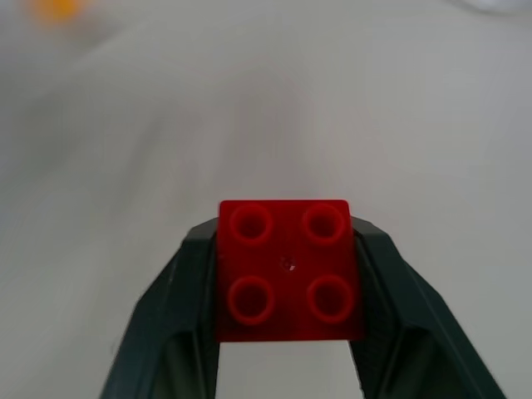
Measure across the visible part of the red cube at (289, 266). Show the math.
True span ≈ 3.1 cm
Edges: (289, 200), (289, 340)
Span in the image = 340 - 200 = 140 px
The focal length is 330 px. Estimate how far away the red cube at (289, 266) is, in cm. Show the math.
Distance from the camera = focal length * true span / span in the image = 330 * 3.1 / 140 = 7.3 cm
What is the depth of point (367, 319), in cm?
6.7
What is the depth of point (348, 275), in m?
0.073
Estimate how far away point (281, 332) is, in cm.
6.9
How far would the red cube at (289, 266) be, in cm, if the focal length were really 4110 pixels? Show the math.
Distance from the camera = focal length * true span / span in the image = 4110 * 3.1 / 140 = 91.0 cm
